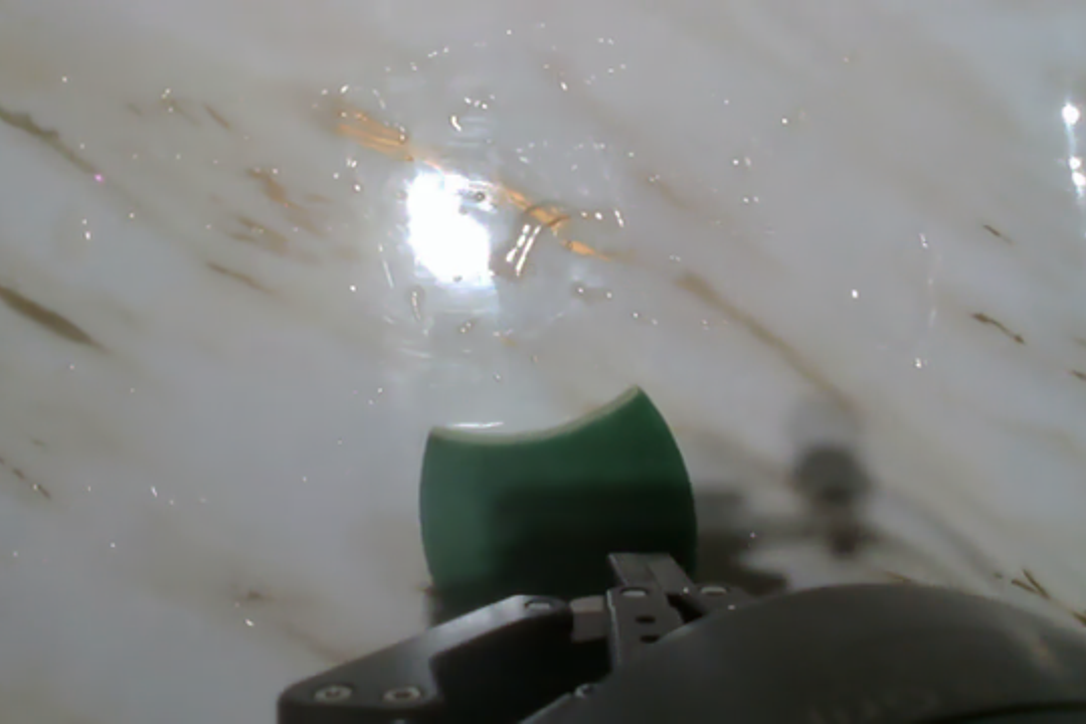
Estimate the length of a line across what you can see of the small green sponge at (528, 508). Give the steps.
Real size ≈ 10.3 cm
Edges: (422, 531), (686, 476)
Size in pixels = √((686 − 422)² + (531 − 476)²) = 270 px
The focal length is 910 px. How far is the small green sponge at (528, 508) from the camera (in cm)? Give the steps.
Depth = focal length × real size ÷ size in pixels = 910 × 10.3 ÷ 270 = 34.7 cm
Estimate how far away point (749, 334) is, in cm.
35.7
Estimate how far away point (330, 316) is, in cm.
35.8
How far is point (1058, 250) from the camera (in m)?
0.356
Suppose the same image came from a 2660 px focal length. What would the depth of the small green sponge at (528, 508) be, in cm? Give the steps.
Depth = focal length × real size ÷ size in pixels = 2660 × 10.3 ÷ 270 = 101.5 cm
